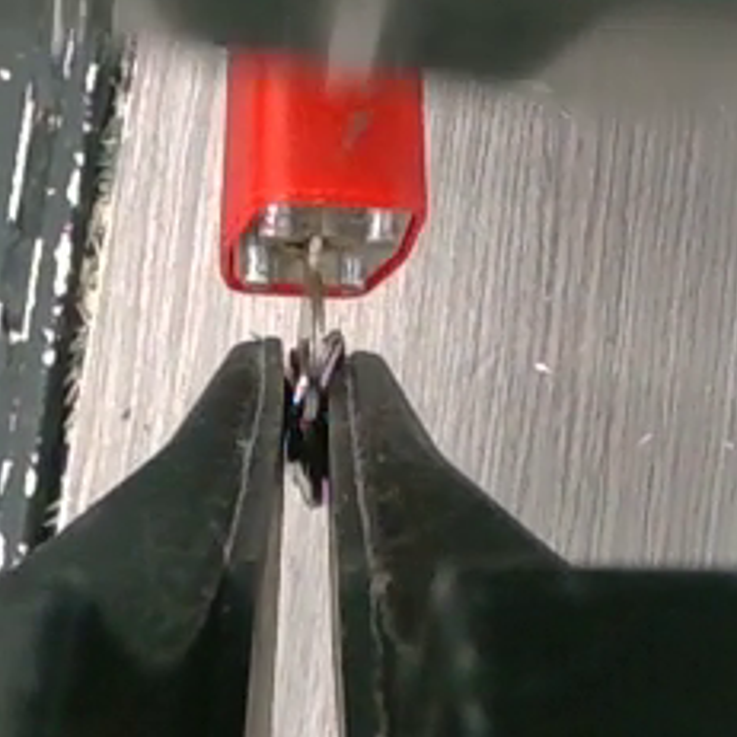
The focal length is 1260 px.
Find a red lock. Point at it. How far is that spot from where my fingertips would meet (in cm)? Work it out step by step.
Where the fingertips would meet: pixel (305, 346), depth ≈ 14.9 cm
Red lock: pixel (323, 167), depth ≈ 11.1 cm
Forward = object depth − fingertip depth = 11.1 − 14.9 = -3.8 cm
Right of the fingertips ≈ 0.2 cm
Down from the fingertips ≈ -2.0 cm
Distance = √(forward² + right² + down²) = √((-3.8)² + 0.2² + (-2.0)²) = 4.3 cm
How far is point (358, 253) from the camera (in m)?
0.120
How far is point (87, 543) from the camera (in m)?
0.082
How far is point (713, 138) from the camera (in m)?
0.341
